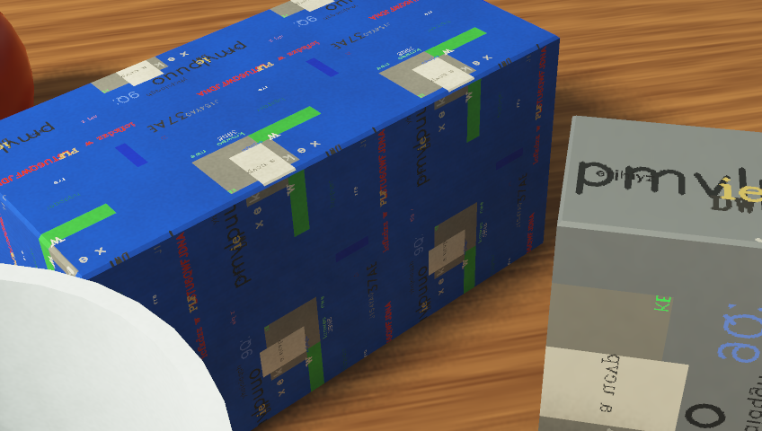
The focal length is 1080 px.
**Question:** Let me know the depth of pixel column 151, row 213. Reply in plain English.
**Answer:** The picture puts pixel column 151, row 213 at a depth of 22.4 cm.

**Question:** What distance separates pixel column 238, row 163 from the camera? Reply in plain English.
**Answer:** From the look of it, pixel column 238, row 163 is 23.6 cm from the camera.

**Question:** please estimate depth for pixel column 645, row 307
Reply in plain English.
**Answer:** In this image, the depth of pixel column 645, row 307 is roughly 21.2 cm.

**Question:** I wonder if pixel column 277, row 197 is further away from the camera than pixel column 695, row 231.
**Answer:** yep

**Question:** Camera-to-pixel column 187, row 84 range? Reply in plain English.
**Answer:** The camera sees pixel column 187, row 84 at a depth of 26.2 cm.

